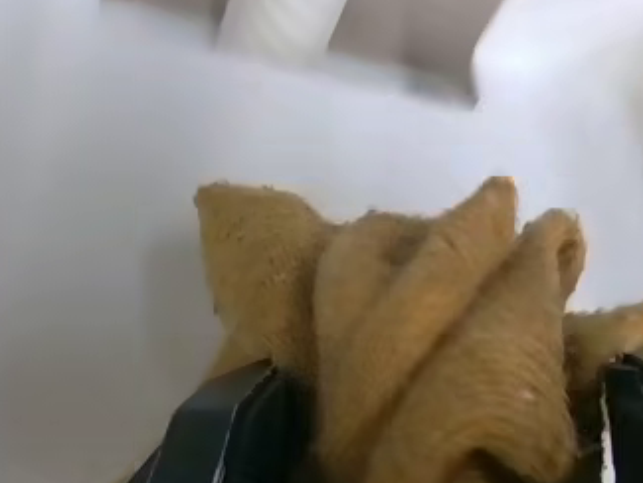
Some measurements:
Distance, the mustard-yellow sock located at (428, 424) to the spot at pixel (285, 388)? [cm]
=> About 1.9 cm
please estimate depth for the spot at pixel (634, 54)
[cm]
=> About 25.1 cm
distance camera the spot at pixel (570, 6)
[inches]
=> About 9.6 in
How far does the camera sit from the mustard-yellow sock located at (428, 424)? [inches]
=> About 3.0 in
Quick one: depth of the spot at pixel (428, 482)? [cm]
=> About 7.5 cm
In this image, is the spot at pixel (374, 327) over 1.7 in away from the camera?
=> Yes
